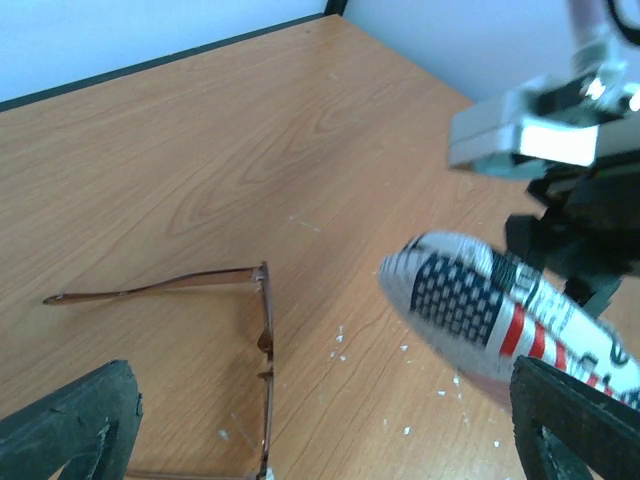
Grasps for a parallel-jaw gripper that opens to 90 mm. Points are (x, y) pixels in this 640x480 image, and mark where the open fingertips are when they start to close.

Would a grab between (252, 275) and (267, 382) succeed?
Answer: No

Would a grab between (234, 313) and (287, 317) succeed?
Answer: Yes

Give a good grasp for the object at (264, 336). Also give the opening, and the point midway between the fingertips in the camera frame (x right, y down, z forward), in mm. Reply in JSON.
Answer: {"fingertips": [[244, 326], [279, 323]], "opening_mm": 27, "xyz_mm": [-41, 63, 295]}

